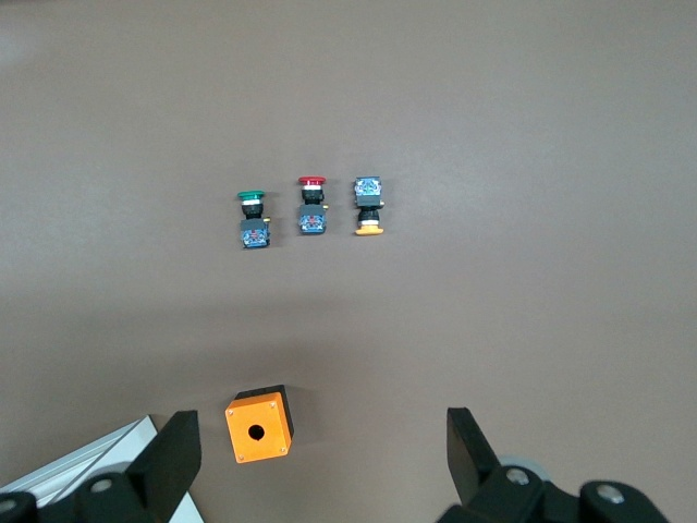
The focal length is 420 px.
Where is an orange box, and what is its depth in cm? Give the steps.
Pixel: (259, 425)
Edge pixels: (229, 430), (290, 418)
Span in pixels = sqrt((290 - 229)**2 + (430 - 418)**2) = 62 px
True span ~ 8.3 cm
Distance from the camera = focal length * true span / span in pixels = 420 * 8.3 / 62 = 56.2 cm
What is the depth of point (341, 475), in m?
0.635
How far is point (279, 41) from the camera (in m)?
0.586
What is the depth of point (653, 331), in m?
0.608
